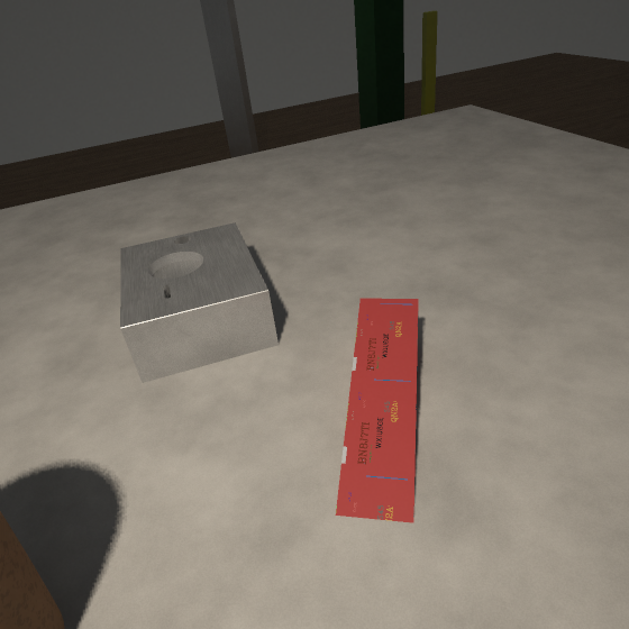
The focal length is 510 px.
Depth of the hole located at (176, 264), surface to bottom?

~0.3 inches

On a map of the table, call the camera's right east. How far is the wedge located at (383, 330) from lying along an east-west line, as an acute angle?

~80 deg

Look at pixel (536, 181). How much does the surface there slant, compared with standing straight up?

~90 deg

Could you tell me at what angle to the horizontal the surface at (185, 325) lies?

~90 deg

